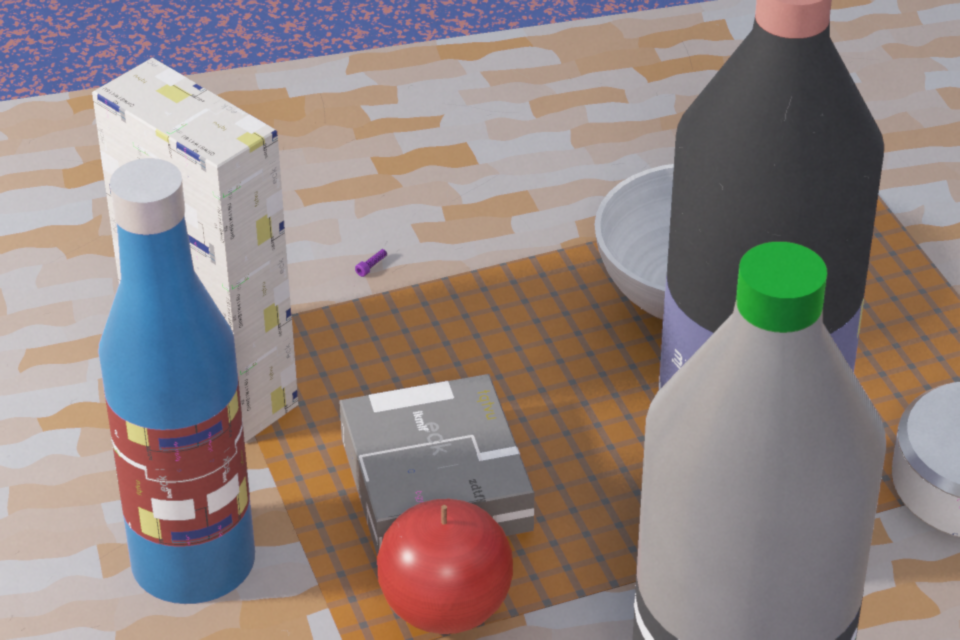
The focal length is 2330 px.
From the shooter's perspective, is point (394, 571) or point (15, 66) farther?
point (15, 66)

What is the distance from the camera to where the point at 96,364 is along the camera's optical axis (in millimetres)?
1228

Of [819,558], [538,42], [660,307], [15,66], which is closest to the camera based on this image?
[819,558]

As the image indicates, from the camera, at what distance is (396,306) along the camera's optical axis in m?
1.261

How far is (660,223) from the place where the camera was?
1.286m

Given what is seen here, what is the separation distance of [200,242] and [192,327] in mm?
111

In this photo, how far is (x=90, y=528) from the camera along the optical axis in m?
1.140

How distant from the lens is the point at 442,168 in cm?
135.2

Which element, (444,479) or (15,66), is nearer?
(444,479)

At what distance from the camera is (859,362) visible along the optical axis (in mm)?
1226

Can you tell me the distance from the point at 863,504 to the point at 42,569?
0.450 metres

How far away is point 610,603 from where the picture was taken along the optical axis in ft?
3.616

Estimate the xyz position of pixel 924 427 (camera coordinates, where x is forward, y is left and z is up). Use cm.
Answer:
(113.9, -21.7, -5.2)

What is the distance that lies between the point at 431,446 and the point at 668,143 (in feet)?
1.028

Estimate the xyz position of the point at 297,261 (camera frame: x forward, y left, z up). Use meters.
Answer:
(1.290, 0.101, 0.032)

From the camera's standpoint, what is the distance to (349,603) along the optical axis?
1.102 meters

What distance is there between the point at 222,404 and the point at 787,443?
1.019 ft
